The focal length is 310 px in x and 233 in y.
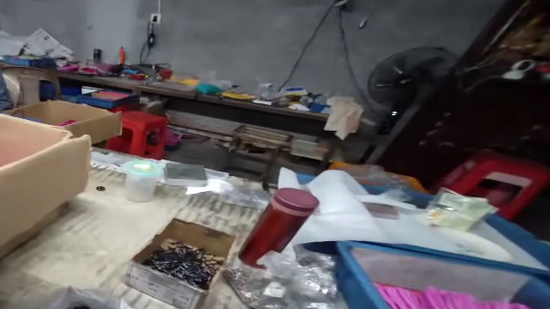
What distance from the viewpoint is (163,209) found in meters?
0.639

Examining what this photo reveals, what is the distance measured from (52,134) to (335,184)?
24.98 inches

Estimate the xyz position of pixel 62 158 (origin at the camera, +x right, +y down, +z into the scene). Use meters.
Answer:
(-0.277, -0.001, 0.357)

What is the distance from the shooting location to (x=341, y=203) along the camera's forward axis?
0.763 metres

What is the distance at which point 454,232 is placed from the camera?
35.18 inches

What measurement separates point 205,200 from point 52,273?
16.35 inches

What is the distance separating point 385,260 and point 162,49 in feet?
9.810

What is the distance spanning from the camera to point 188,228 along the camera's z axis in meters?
0.520

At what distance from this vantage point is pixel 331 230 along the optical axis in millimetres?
673

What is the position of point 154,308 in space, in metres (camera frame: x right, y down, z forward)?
(-0.150, 0.283, 0.377)

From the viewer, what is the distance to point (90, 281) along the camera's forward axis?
1.233ft

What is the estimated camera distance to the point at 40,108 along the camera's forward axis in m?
1.247

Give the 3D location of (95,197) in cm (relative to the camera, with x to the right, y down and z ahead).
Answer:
(-37.4, 12.1, 59.1)

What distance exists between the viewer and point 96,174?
70.7cm

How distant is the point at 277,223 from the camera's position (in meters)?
0.499
